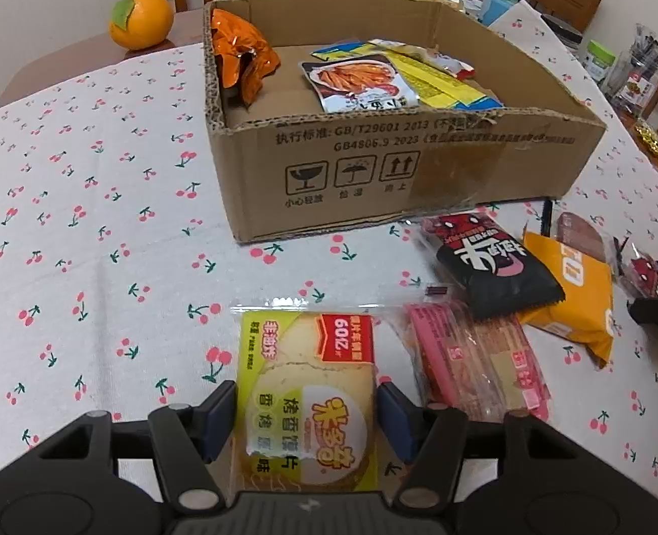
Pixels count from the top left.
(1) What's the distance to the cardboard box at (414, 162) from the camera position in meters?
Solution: Around 0.183 m.
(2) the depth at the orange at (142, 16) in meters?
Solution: Around 0.320 m.
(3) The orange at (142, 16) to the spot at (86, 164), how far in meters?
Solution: Around 0.228 m.
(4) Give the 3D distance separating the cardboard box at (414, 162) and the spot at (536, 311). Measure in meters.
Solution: Around 0.101 m.
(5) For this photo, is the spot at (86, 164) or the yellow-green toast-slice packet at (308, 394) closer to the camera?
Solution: The yellow-green toast-slice packet at (308, 394).
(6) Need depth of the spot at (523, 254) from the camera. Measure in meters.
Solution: Around 0.174 m.
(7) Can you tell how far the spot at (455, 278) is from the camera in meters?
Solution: Around 0.171 m.
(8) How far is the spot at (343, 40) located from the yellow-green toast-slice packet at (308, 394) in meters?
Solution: Around 0.353 m.
